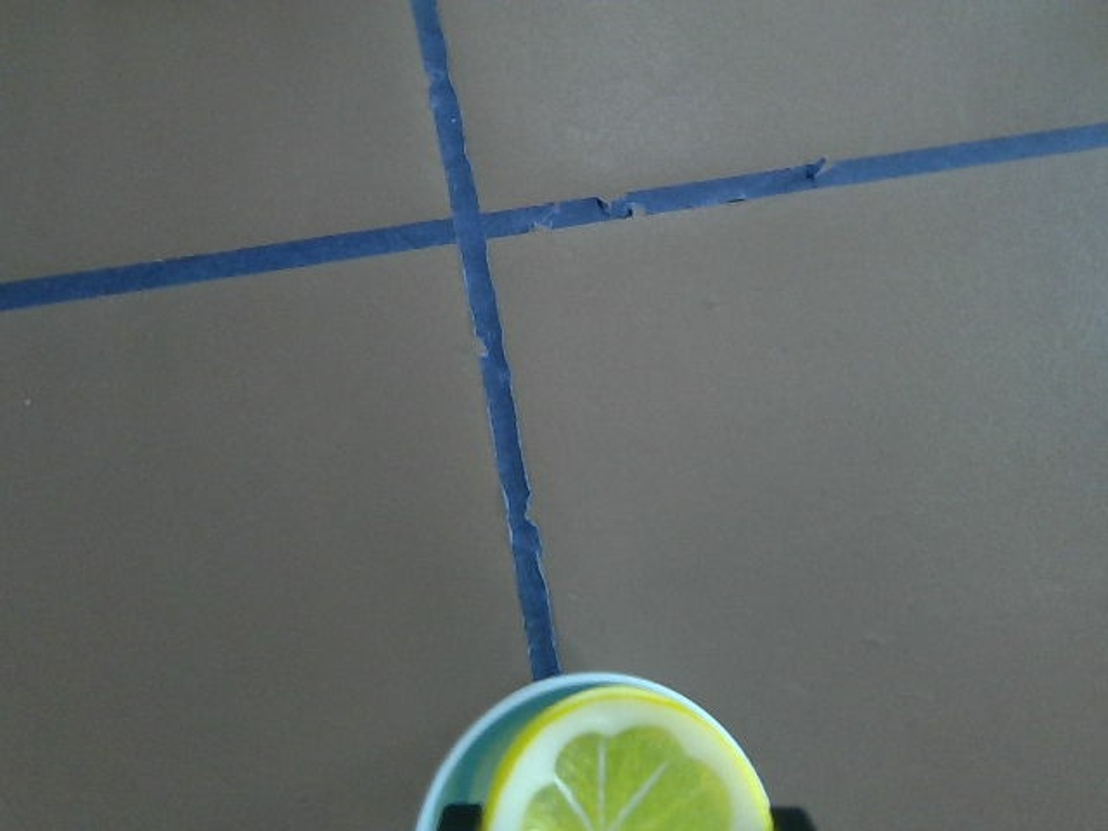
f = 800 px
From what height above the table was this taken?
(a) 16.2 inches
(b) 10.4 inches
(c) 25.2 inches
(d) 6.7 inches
b

